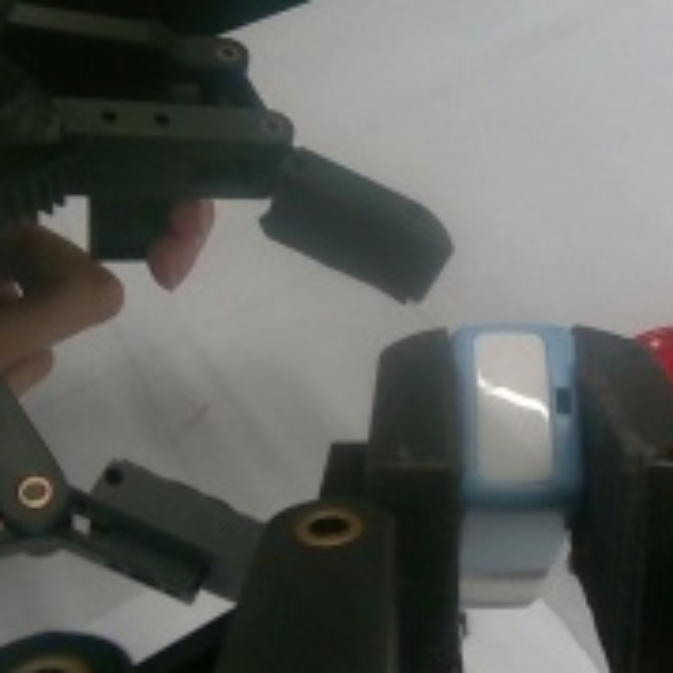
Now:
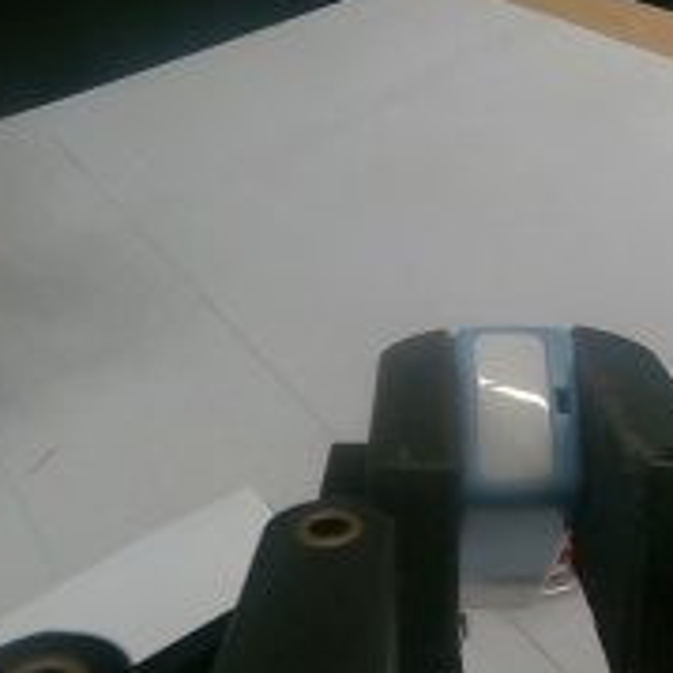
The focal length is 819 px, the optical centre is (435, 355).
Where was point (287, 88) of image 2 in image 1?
[428, 29]
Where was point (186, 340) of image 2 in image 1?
[339, 292]
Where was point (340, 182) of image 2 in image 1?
[491, 127]
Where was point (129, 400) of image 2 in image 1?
[284, 353]
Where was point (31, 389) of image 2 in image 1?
[185, 338]
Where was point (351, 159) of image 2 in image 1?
[501, 104]
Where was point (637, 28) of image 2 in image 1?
out of view
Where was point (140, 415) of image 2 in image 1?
[297, 369]
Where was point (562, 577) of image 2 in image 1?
out of view
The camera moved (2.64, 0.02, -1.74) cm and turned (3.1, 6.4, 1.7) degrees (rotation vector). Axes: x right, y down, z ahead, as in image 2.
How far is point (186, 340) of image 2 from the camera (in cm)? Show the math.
Same point in image 1: (339, 292)
Lens distortion: small
Corrected for the turn = (339, 292) rotated by (-3.1, -6.4, -1.7) degrees = (244, 340)
Disparity in x = 244 - 186 = 58 px
Pixels from centre = 244 - 435 = -191 px
Depth = (focal length · move right - pixels from centre · move ahead) / disparity = (819 · 2.64 - (-191) · (-1.74)) / 58 = (2162.16 - 332.34) / 58 = 1829.82 / 58 = 31.5 cm
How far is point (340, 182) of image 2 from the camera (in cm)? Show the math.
Same point in image 1: (491, 127)
Lens distortion: small
Corrected for the turn = (491, 127) rotated by (-3.1, -6.4, -1.7) degrees = (393, 174)
Disparity in x = 393 - 340 = 53 px
Pixels from centre = 393 - 435 = -42 px
Depth = (focal length · move right - pixels from centre · move ahead) / disparity = (819 · 2.64 - (-42) · (-1.74)) / 53 = (2162.16 - 73.08) / 53 = 2089.08 / 53 = 39.4 cm
